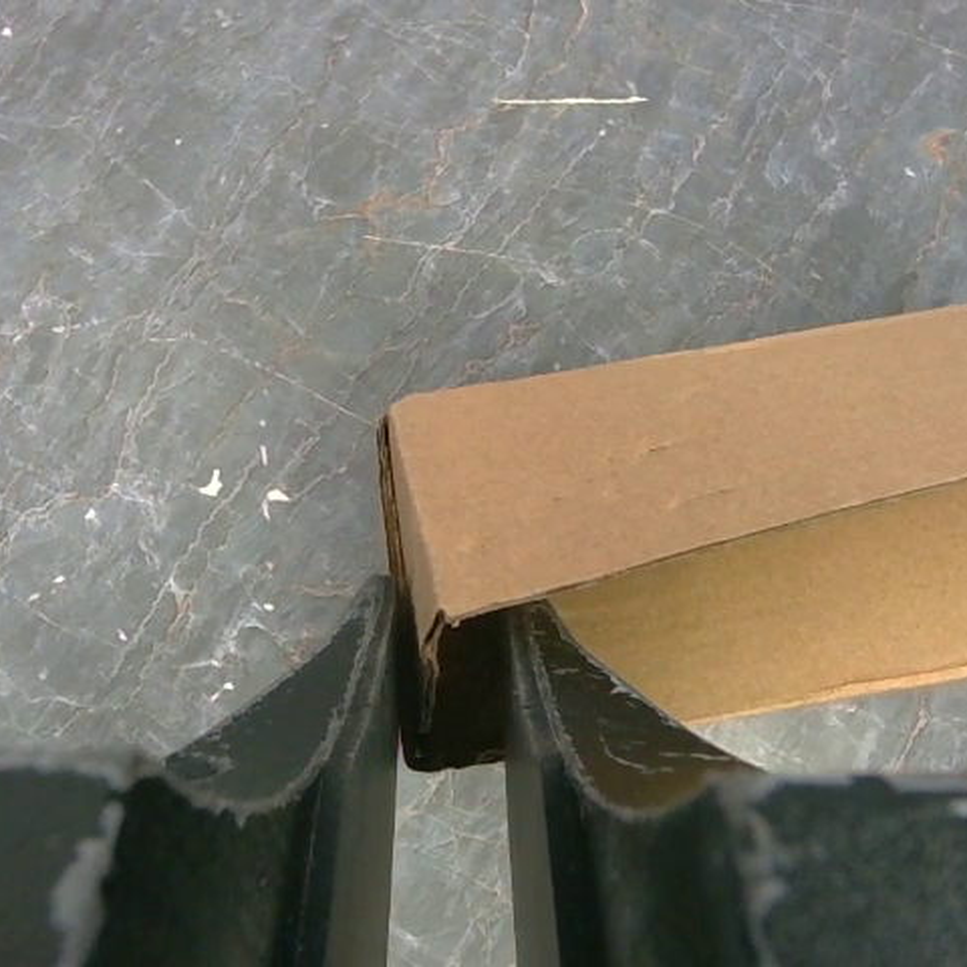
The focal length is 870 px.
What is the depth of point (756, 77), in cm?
39.6
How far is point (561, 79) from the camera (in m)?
0.390
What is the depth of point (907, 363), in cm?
14.3
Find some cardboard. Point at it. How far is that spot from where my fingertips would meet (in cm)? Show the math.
Where the fingertips would meet: pixel (451, 595), depth ≈ 14.9 cm
Cardboard: pixel (647, 494), depth ≈ 12.1 cm
Ahead = object depth - fingertip depth = 12.1 - 14.9 = -2.8 cm
Right of the fingertips ≈ 2.7 cm
Down from the fingertips ≈ -1.7 cm
Straight-line distance = √(ahead² + right² + down²) = √((-2.8)² + 2.7² + (-1.7)²) = 4.2 cm
